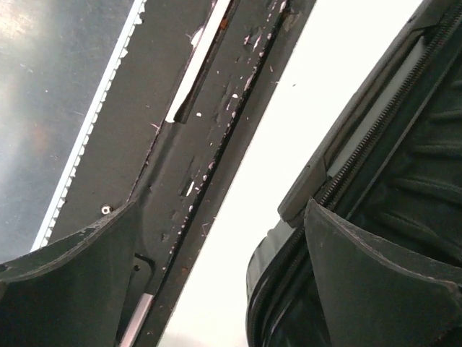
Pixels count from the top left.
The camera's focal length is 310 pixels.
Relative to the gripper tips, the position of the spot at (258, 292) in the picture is lower.
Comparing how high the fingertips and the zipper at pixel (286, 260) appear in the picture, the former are higher.
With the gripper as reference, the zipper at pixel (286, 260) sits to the right.
